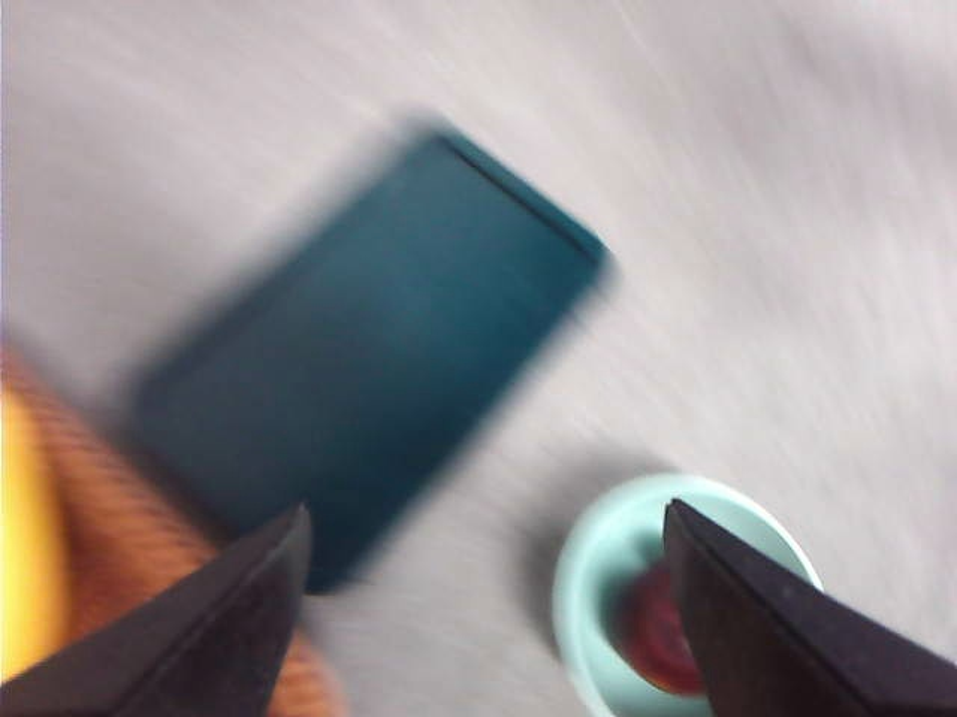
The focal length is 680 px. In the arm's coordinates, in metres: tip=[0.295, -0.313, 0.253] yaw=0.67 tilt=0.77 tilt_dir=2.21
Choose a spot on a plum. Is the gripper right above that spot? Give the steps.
Plum: at (669, 635)
Going straight down, the gripper lands at: (482, 609)
Gap right in the image ≈ 0.079 m
Gap up in the image ≈ -0.014 m
Image right, in the arm's axes = (cos(yaw), sin(yaw)) = (cos(0.67), sin(0.67)) = (0.784, 0.621)
Image up, in the arm's axes = (-sin(yaw), cos(yaw)) = (-0.621, 0.784)
Move = gap right × image right + gap up × image up = 0.079 × (0.784, 0.621) + (-0.014) × (-0.621, 0.784) = (0.071, 0.038) m
Target = tip + move = (0.295, -0.313) + (0.071, 0.038) = (0.366, -0.275) m
Length of the move = √(0.071² + 0.038²) = 0.081 m
Lined up (within 0.02 m)? 0.081 ≥ 0.02, so no
